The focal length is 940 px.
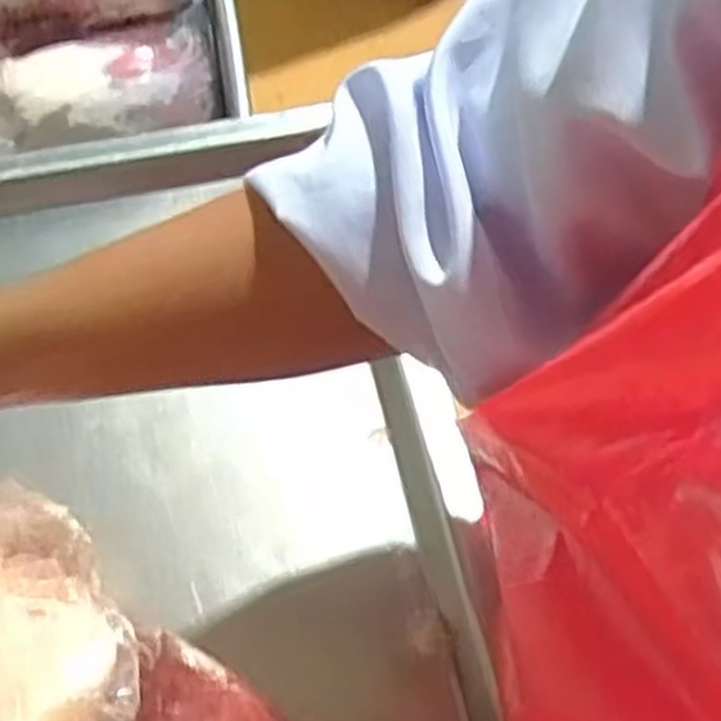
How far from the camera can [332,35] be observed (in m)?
2.12

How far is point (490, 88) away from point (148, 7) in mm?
798

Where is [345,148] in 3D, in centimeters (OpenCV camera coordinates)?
(-0.6, -8.0, 34.7)

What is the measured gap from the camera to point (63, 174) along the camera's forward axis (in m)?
0.69

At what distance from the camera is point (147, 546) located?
1.871 feet

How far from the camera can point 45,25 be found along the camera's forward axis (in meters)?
0.99

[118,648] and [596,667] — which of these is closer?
[596,667]

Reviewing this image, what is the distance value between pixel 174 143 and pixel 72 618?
45.0 cm

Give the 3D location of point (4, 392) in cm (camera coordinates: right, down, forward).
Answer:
(-14.1, 1.3, 36.2)

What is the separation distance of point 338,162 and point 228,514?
300 millimetres

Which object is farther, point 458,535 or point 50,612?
point 458,535

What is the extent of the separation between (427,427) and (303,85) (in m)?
1.59

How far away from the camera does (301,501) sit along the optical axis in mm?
587

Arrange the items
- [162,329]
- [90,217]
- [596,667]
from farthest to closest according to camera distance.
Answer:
[90,217] → [162,329] → [596,667]

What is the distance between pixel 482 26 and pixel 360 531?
1.101 ft

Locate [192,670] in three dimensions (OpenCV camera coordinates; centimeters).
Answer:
(-7.2, 13.0, 40.1)

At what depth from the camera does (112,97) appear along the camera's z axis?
0.94 metres

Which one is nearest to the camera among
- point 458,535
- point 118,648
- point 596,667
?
point 596,667

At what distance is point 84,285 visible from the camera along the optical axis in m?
0.36

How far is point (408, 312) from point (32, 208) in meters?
0.43

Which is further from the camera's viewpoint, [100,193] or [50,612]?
[100,193]

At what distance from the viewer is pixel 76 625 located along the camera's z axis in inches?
12.93

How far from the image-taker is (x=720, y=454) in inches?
7.00
